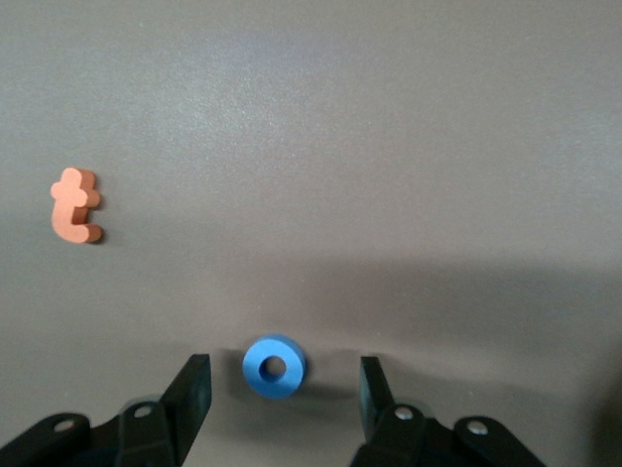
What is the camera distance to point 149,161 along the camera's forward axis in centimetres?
16.4

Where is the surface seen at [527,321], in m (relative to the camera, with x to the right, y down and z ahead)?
(0.085, 0.034, 0.152)

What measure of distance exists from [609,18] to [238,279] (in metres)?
0.172

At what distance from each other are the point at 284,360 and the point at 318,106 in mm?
103

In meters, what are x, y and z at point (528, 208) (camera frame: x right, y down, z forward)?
(0.084, -0.010, 0.149)

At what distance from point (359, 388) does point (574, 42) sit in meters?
0.155

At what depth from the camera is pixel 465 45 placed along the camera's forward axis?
0.483ft

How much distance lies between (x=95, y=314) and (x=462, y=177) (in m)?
0.166

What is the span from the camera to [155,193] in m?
0.165

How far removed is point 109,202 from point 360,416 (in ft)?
0.460

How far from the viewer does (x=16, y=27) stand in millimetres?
167

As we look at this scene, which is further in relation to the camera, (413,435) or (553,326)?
(553,326)

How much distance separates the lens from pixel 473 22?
14.6 cm

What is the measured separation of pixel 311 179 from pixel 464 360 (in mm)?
96

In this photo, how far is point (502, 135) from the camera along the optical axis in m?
0.148

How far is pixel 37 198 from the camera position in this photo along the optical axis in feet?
0.562

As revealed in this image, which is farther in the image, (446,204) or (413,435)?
(446,204)

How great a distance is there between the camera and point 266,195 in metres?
0.160

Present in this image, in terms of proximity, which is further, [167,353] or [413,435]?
[167,353]

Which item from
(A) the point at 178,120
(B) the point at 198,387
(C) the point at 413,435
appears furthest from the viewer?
(A) the point at 178,120

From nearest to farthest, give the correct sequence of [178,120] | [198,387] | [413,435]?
[413,435]
[198,387]
[178,120]

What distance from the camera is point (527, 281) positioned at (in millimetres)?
151

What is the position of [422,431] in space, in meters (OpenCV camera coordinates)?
(0.031, 0.054, 0.106)
